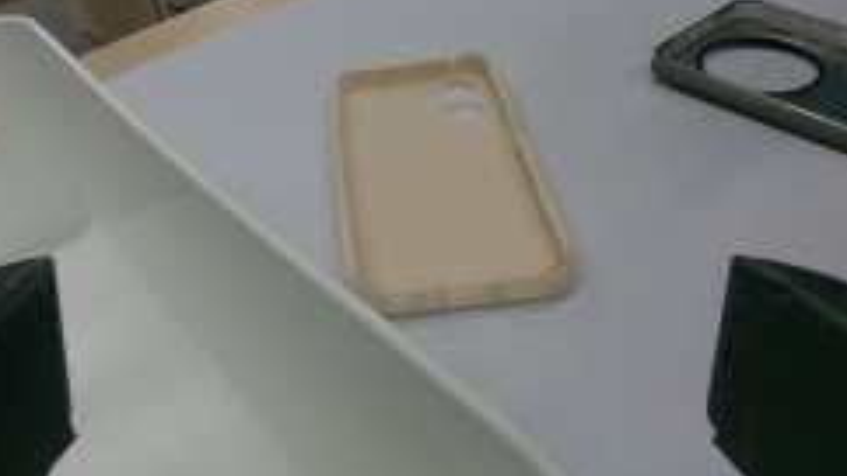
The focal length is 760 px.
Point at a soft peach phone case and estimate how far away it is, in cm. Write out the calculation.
Position in the image: (442, 187)
Opposite edges: (337, 201), (538, 172)
Apparent size = sqrt((538 - 337)**2 + (201 - 172)**2) = 203 px
True size ~ 8.6 cm
Distance = focal length * true size / apparent size = 760 * 8.6 / 203 = 32.2 cm
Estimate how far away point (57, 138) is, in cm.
30.1
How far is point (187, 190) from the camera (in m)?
0.191
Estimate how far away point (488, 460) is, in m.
0.124
